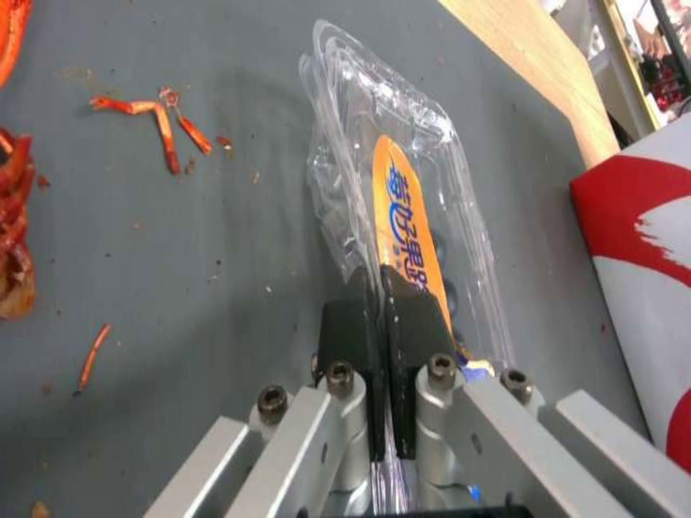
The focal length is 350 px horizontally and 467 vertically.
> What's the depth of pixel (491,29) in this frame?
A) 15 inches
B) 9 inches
A
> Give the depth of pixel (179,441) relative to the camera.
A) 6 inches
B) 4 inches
B
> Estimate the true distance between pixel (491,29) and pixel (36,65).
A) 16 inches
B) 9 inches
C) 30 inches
A
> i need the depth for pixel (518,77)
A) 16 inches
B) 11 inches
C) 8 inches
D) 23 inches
A
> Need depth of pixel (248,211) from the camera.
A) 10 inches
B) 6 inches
B
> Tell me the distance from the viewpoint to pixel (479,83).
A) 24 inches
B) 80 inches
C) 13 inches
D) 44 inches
C
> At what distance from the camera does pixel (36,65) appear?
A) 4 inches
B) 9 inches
A
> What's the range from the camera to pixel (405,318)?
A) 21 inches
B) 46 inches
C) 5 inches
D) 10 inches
C
